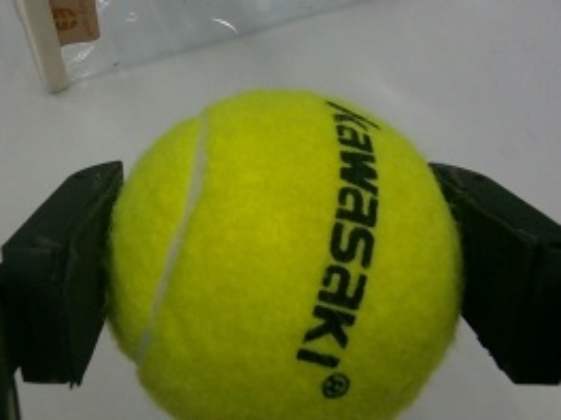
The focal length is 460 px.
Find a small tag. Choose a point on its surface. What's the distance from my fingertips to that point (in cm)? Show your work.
Where the fingertips would meet: at (271, 200), depth ≈ 11.2 cm
Small tag: at (66, 13), depth ≈ 18.6 cm
Ahead = object depth − fingertip depth = 18.6 − 11.2 = 7.4 cm
Right of the fingertips ≈ -7.7 cm
Down from the fingertips ≈ -7.0 cm
Straight-line distance = √(ahead² + right² + down²) = √(7.4² + (-7.7)² + (-7.0)²) = 12.8 cm
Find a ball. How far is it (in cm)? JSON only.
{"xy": [285, 251], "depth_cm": 6.5}
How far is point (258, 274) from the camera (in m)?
0.065
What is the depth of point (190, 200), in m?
0.070
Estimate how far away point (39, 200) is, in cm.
20.1
